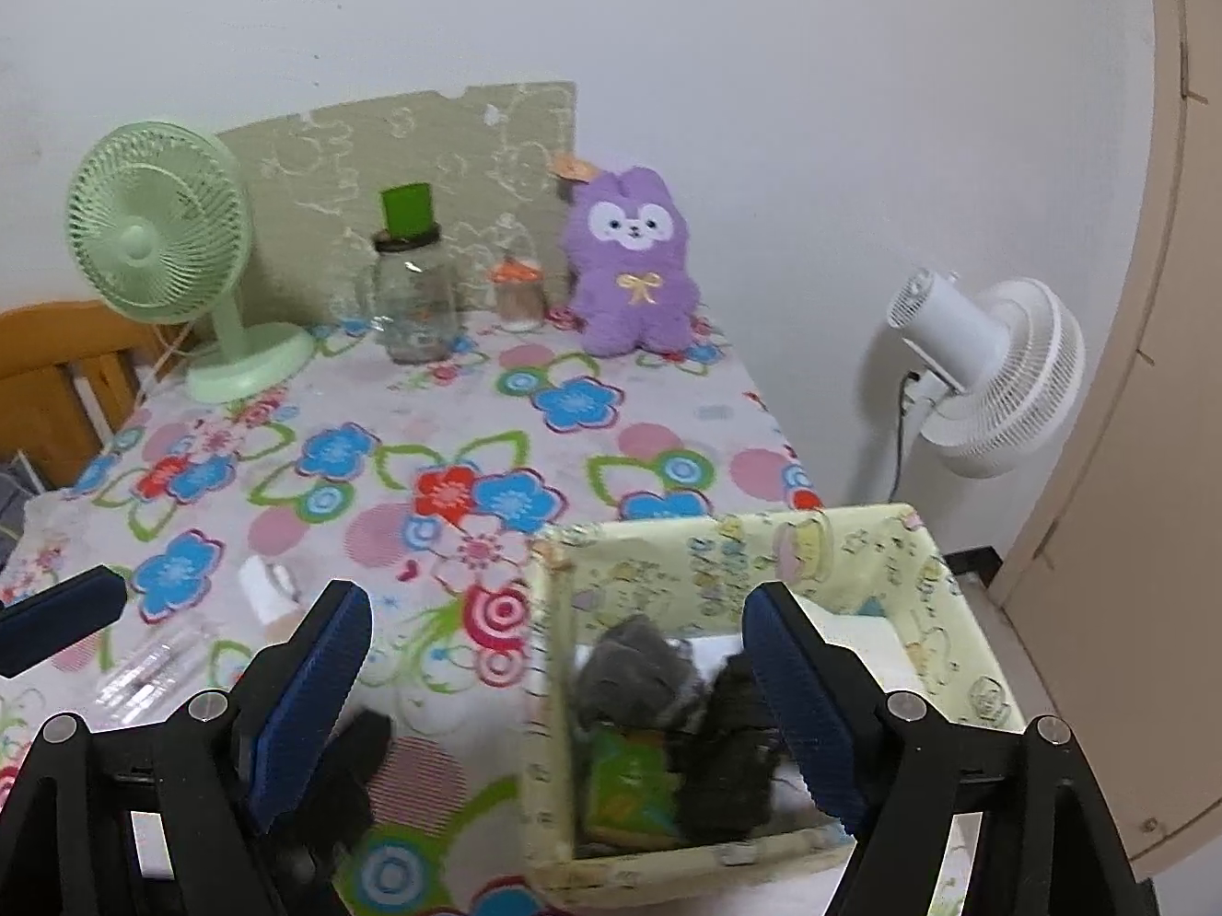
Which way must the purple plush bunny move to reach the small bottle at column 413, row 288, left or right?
Left.

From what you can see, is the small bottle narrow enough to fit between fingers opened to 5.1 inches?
Yep.

